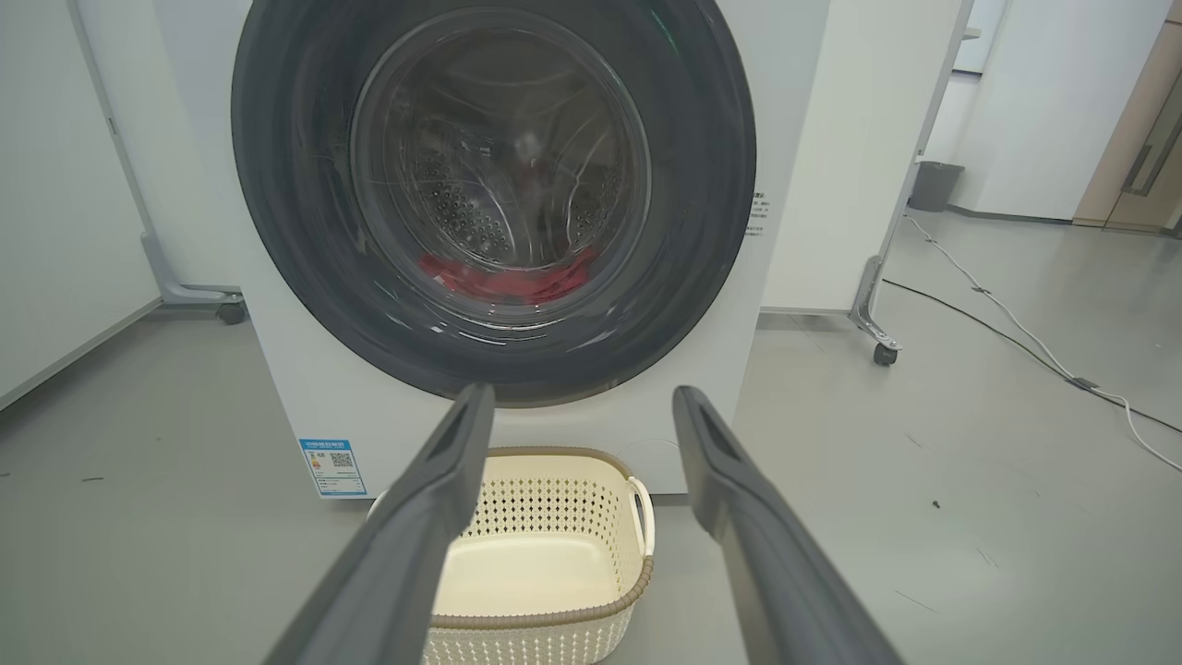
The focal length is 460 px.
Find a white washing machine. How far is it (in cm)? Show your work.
Pixel: (499, 164)
Opposite edges: (234, 248), (772, 248)
Size in pixels = 772 - 234 = 538 px
Physical size ≈ 52.3 cm
Depth = focal length × physical size / size in pixels = 460 × 52.3 / 538 = 44.7 cm
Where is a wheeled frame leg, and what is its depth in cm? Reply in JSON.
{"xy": [888, 347], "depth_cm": 97.7}
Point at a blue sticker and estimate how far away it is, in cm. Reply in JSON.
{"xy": [330, 458], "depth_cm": 54.7}
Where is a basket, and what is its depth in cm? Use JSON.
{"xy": [548, 566], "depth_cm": 53.3}
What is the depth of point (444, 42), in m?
0.376
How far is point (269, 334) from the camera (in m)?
0.469
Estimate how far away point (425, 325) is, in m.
0.459
